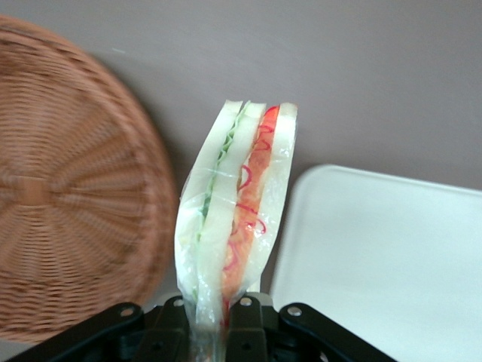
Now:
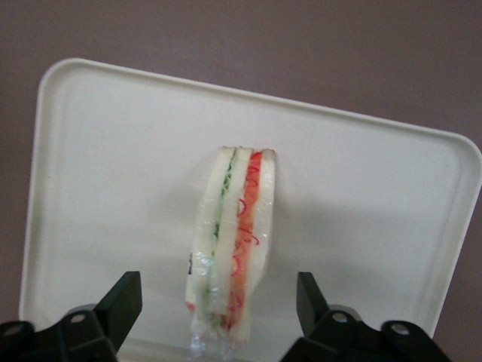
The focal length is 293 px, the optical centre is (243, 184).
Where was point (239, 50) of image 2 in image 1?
[468, 150]
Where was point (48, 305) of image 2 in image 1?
hidden
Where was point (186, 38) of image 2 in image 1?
[422, 140]
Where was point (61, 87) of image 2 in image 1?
[307, 183]
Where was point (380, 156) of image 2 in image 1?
out of view
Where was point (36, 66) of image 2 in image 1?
hidden
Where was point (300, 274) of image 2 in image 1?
on the gripper
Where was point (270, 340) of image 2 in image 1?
out of view
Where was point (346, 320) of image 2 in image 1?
on the gripper
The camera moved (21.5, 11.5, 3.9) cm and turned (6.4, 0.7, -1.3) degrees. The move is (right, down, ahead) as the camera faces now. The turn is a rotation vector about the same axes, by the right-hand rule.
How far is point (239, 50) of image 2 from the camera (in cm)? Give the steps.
In image 1: (468, 150)
Lens distortion: small
With the camera's turn undone = (468, 150) rotated by (-6.4, -0.7, 1.3) degrees = (461, 188)
Shift in x = 461 - 239 = 222 px
Pixels from centre = 461 - 243 = 218 px
Depth = (focal length * move right - pixels from centre * move ahead) / shift = (293 * 21.5 - 218 * 3.9) / 222 = (6299.5 - 850.2) / 222 = 5449.3 / 222 = 24.5 cm
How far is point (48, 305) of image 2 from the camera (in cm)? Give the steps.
In image 1: hidden, so can't triangulate
Estimated depth ~ 27.5 cm
